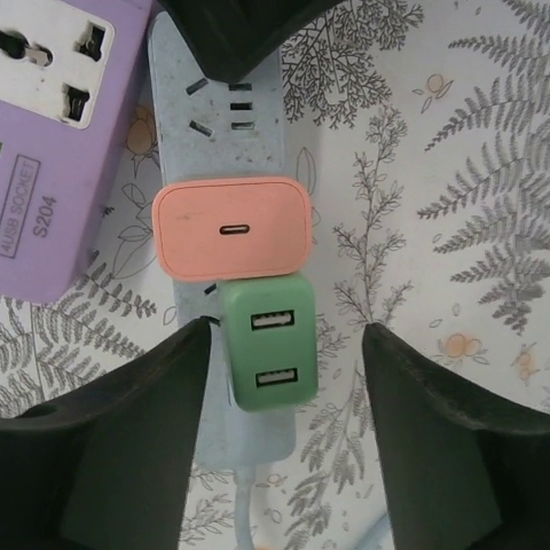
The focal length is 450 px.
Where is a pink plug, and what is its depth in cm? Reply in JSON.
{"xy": [233, 226], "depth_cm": 12.2}
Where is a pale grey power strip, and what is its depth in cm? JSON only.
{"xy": [193, 116], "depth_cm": 15.1}
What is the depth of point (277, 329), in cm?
12.8
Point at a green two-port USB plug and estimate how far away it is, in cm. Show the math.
Location: (269, 342)
Opposite edges: (264, 278), (277, 407)
Size in pixels = √((277 − 264)² + (407 − 278)²) = 130 px
True size ≈ 3.9 cm
Depth = focal length × true size / size in pixels = 450 × 3.9 / 130 = 13.5 cm
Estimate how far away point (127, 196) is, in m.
0.180
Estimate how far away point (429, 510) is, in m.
0.078
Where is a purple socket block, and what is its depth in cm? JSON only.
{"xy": [18, 149], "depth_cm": 14.2}
